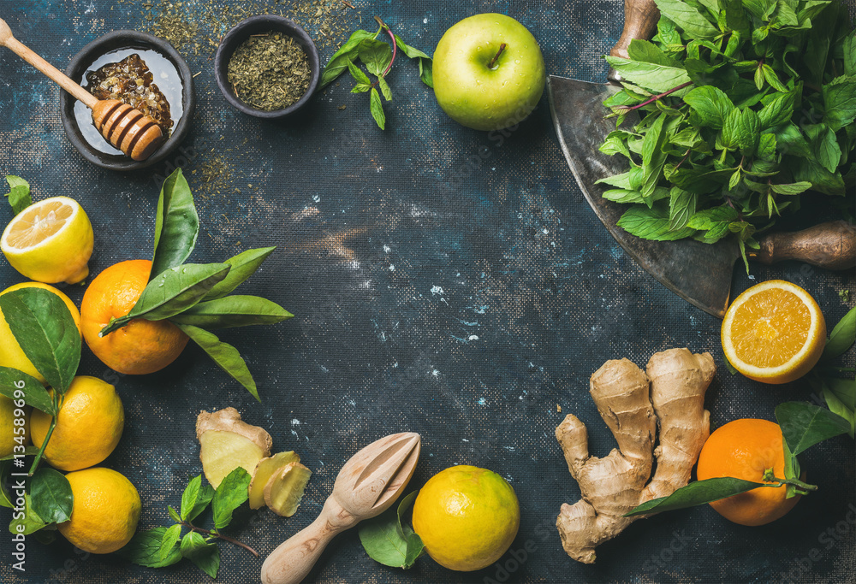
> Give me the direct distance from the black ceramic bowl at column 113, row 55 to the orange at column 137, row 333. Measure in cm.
19.6
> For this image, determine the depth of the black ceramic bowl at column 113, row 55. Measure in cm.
46.1
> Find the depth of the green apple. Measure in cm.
43.0
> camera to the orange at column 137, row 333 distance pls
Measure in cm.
41.8
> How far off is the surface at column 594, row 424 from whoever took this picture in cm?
47.3
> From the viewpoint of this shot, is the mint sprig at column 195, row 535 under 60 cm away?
Yes.
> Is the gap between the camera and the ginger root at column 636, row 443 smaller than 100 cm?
Yes.
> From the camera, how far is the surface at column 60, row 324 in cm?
41.6
